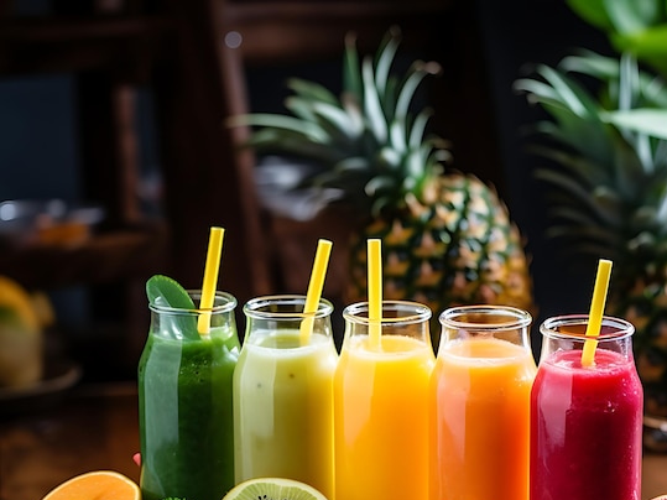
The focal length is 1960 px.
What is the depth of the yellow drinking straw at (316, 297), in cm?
111.0
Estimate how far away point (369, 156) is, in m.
1.53
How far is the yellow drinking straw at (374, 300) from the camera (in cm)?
110.2
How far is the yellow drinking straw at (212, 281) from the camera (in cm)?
112.6
